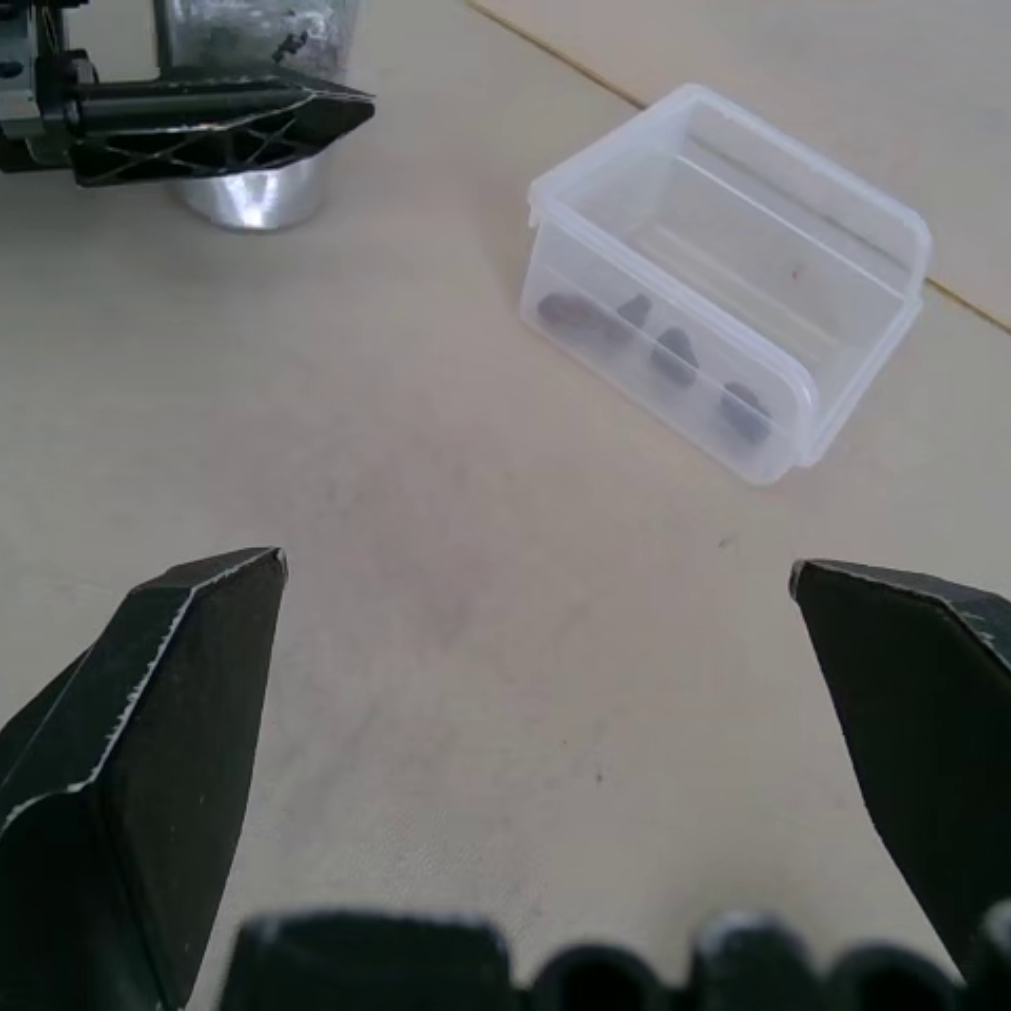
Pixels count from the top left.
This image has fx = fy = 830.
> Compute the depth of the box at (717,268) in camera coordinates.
About 295 mm.
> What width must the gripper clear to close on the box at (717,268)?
About 114 mm.
